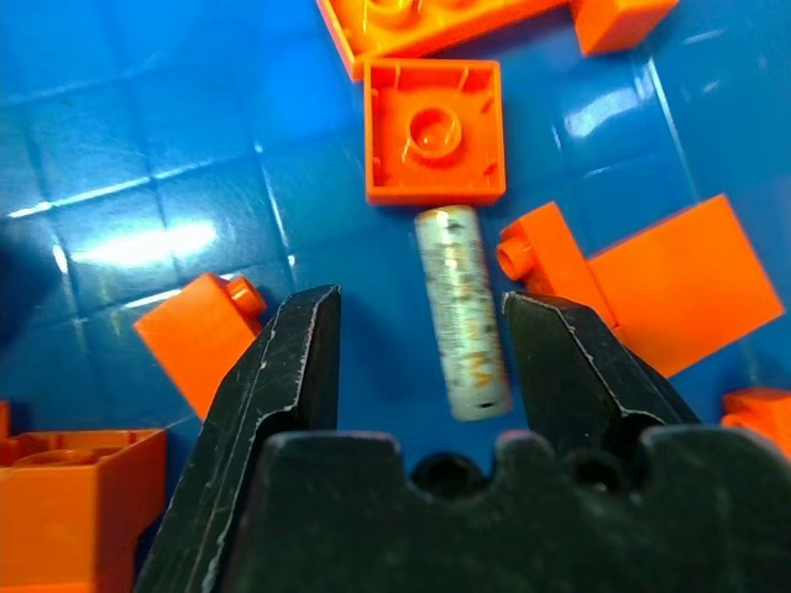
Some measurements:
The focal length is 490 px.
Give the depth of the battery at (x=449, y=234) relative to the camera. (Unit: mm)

Roughly 107 mm.

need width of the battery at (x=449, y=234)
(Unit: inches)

About 0.5 in.

